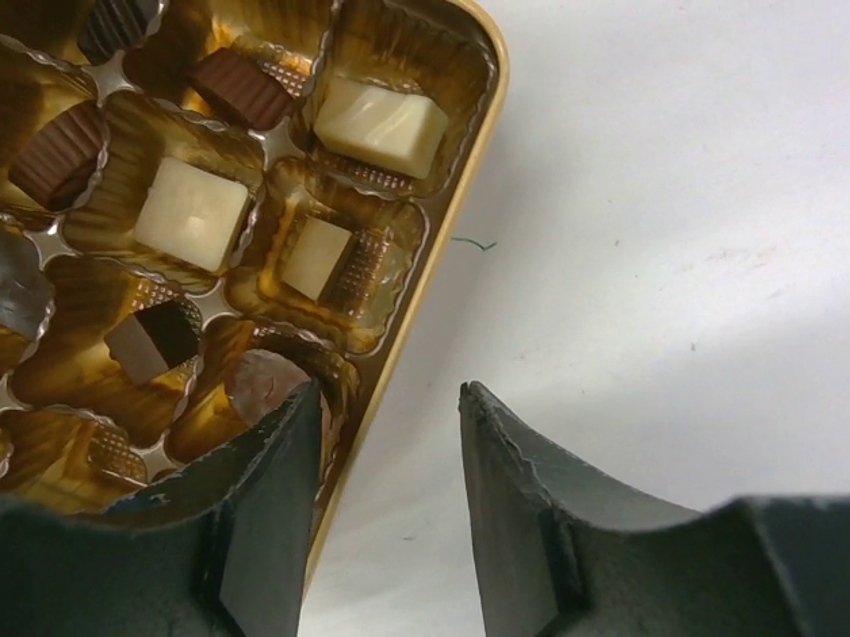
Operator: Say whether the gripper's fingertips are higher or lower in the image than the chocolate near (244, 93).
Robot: lower
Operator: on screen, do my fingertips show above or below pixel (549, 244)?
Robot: below
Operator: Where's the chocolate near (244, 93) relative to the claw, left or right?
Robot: left
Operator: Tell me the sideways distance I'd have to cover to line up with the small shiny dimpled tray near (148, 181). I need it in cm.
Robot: left 7.0
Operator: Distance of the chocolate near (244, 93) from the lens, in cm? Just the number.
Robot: 16.2
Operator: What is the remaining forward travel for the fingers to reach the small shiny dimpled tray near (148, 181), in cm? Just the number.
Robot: 5.8
